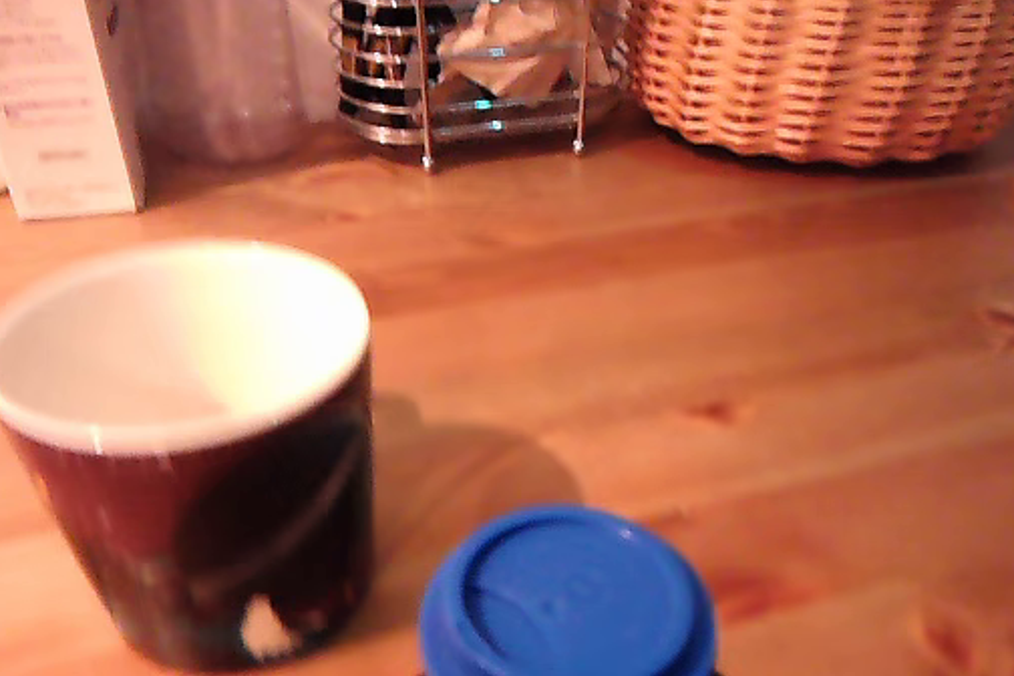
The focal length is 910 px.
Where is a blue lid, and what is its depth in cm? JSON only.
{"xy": [568, 628], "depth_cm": 10.6}
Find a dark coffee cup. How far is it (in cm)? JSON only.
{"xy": [180, 459], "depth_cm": 17.8}
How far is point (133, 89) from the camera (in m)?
0.464
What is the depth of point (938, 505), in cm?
28.5
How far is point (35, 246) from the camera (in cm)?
40.4
